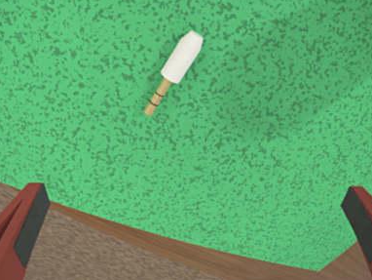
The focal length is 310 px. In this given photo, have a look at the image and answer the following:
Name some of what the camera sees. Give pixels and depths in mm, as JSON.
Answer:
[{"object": "plug", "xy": [175, 67], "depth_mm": 175}]

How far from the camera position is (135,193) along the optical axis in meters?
0.250

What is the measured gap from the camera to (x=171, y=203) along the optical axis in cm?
25.9

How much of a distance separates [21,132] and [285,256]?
0.302 meters

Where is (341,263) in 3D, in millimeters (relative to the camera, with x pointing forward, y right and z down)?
(357, 214, 165)

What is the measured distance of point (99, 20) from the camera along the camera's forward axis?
16.6 cm

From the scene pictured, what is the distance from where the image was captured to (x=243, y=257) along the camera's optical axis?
1.051 ft

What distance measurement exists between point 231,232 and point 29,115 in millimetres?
211

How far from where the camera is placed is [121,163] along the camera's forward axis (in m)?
0.230

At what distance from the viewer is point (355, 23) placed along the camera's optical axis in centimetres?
17.4

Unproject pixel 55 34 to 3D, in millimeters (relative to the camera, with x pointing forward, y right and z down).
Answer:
(168, -79, -65)

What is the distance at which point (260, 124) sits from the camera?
0.217m

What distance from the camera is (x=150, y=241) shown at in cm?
29.1
